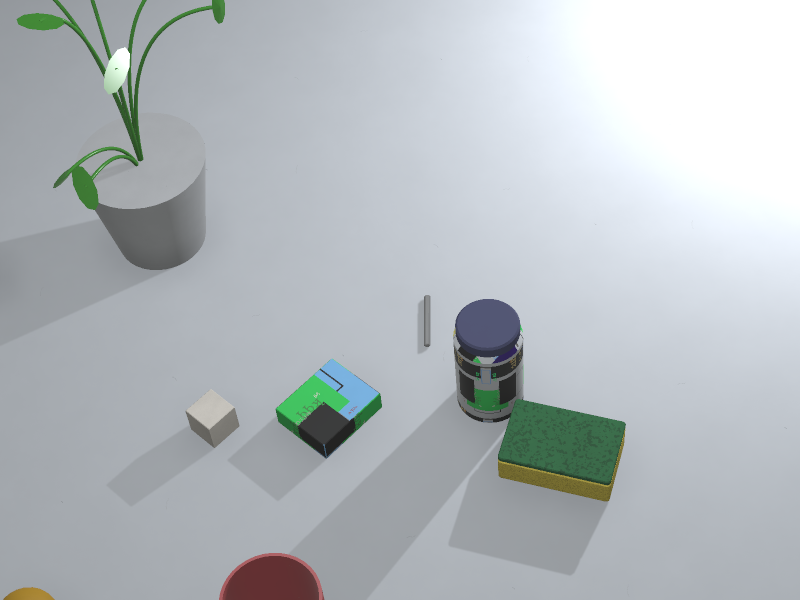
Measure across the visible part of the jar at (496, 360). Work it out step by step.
Real size ~ 6.6 cm
Edges: (455, 361), (522, 360)
Size in pixels = sqrt((522 - 455)**2 + (361 - 360)**2) = 67 px
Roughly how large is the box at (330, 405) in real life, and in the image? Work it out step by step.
Real size ~ 8.7 cm
Edges: (298, 436), (359, 379)
Size in pixels = sqrt((359 - 298)**2 + (436 - 379)**2) = 83 px
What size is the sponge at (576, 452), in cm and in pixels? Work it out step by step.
Real size ~ 11.4 cm
Edges: (504, 436), (618, 462)
Size in pixels = sqrt((618 - 504)**2 + (462 - 436)**2) = 117 px
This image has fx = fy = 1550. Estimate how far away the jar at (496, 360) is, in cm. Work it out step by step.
Depth = focal length * real size / size in pixels = 1550 * 6.6 / 67 = 152.7 cm
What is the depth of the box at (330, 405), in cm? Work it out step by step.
Depth = focal length * real size / size in pixels = 1550 * 8.7 / 83 = 162.5 cm
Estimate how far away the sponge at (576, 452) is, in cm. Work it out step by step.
Depth = focal length * real size / size in pixels = 1550 * 11.4 / 117 = 151.0 cm
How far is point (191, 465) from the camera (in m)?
1.57
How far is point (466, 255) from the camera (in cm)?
171.6
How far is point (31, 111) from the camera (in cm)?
190.5
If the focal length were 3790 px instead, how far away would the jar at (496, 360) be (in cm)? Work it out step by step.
Depth = focal length * real size / size in pixels = 3790 * 6.6 / 67 = 373.3 cm
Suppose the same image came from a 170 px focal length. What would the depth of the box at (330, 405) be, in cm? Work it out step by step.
Depth = focal length * real size / size in pixels = 170 * 8.7 / 83 = 17.8 cm
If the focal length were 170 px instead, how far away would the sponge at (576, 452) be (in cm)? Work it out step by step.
Depth = focal length * real size / size in pixels = 170 * 11.4 / 117 = 16.6 cm
